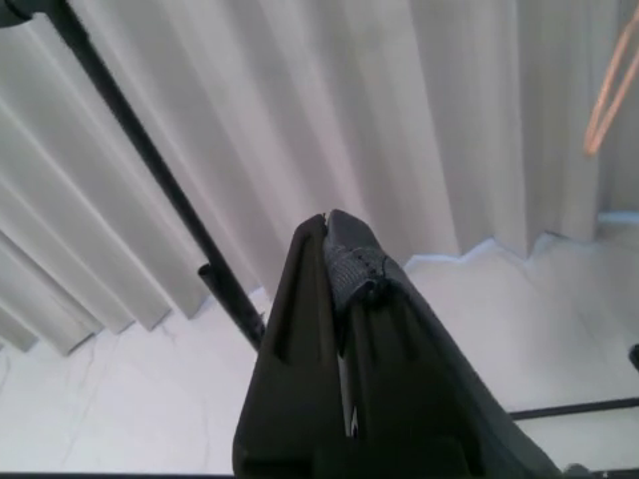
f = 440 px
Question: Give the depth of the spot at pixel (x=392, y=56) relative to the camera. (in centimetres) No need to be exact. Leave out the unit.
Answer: 106

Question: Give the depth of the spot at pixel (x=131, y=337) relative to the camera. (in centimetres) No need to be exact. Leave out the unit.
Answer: 165

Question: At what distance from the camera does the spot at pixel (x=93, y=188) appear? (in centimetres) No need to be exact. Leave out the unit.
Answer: 128

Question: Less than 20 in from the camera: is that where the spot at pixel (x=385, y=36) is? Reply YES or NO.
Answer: NO

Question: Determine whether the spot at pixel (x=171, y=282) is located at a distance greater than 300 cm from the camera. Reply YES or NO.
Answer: NO

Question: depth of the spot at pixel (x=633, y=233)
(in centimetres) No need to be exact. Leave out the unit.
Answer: 132

